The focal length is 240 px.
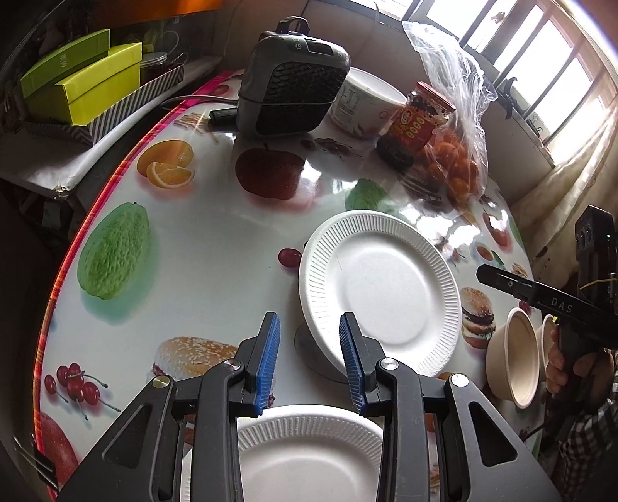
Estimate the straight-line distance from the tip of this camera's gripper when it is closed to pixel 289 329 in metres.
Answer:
0.05

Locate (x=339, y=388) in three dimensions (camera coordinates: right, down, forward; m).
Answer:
(0.025, 0.099, 0.161)

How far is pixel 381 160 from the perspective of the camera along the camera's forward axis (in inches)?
12.57

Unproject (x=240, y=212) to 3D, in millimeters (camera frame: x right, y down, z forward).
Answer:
(-60, -41, 203)

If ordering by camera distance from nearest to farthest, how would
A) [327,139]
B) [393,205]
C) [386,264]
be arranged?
1. [386,264]
2. [393,205]
3. [327,139]

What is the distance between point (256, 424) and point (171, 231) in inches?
6.32

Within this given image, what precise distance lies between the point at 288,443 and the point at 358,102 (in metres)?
0.39

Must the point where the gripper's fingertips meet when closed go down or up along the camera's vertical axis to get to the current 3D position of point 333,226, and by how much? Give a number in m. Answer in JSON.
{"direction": "up", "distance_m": 0.064}

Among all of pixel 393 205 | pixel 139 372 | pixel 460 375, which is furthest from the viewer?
pixel 393 205

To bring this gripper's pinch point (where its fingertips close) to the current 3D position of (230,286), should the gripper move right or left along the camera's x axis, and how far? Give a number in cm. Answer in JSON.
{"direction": "left", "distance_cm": 5.8}

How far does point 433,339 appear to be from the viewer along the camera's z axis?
193 millimetres

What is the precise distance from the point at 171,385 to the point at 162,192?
18.6 cm

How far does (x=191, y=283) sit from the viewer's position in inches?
6.43

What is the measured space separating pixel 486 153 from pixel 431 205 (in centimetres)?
18.4

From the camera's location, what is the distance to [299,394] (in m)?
0.15

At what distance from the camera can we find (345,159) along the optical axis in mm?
288

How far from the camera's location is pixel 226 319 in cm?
16.1

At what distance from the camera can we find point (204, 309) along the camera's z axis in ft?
0.52

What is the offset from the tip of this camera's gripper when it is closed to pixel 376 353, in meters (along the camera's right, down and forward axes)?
(0.027, 0.002, -0.047)

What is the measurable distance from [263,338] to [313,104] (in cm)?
24.5

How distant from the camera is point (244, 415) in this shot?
0.213ft

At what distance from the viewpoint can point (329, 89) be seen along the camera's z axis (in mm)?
215

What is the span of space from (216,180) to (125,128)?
211 mm

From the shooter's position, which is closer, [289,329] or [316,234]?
[289,329]

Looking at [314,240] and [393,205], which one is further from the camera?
[393,205]

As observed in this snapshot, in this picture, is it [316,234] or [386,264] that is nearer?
[316,234]

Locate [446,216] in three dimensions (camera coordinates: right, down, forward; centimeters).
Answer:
(21.1, -6.5, 31.2)
